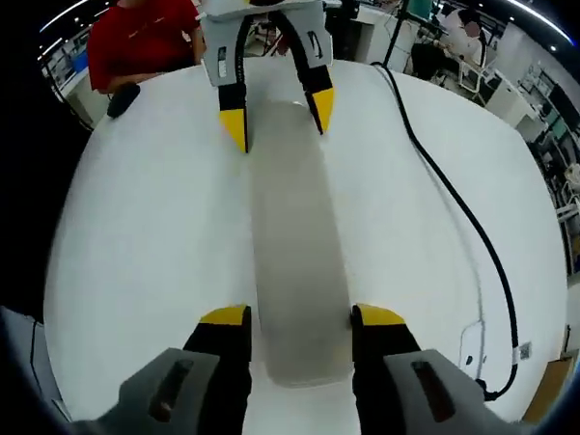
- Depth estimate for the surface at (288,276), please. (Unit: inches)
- 5.1 inches
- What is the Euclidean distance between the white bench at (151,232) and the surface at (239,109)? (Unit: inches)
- 5.2 inches
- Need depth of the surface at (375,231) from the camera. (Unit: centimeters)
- 16.1 centimeters
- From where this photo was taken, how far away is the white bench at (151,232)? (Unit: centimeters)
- 15.6 centimeters
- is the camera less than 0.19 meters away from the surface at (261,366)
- Yep
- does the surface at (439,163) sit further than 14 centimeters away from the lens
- Yep
